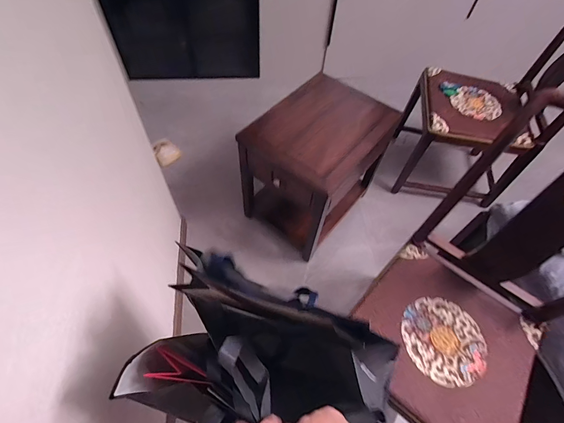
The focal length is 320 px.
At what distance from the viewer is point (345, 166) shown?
3.719ft

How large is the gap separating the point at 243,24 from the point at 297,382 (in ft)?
6.338

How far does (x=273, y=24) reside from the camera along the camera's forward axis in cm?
184.6

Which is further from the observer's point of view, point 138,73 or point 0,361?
point 138,73

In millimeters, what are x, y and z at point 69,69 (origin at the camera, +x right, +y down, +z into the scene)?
(-447, -298, 664)

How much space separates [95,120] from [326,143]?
71.1cm

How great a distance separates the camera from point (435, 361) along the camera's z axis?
84.4 centimetres

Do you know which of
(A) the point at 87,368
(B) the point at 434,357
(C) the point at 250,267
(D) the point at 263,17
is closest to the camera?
(A) the point at 87,368

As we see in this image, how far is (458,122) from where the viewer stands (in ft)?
4.948

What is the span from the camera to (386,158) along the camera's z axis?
6.105 ft

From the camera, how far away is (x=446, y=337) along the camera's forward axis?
88.7 cm

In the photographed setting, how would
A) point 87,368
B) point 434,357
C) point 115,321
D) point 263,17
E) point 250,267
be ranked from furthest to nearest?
point 263,17, point 250,267, point 434,357, point 115,321, point 87,368

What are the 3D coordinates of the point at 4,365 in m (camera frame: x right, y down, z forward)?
(-0.364, 0.202, 0.414)

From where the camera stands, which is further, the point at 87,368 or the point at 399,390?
the point at 399,390

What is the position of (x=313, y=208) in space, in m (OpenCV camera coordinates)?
(0.115, -0.012, 1.169)

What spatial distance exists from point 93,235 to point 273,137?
26.48 inches

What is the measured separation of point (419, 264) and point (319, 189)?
397 millimetres

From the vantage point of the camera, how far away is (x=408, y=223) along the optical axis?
5.503 feet

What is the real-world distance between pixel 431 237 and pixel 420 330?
298 millimetres

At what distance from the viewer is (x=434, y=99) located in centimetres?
151.8

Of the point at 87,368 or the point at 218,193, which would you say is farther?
the point at 218,193

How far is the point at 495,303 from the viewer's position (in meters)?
0.955

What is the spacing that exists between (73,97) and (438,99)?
1.482m
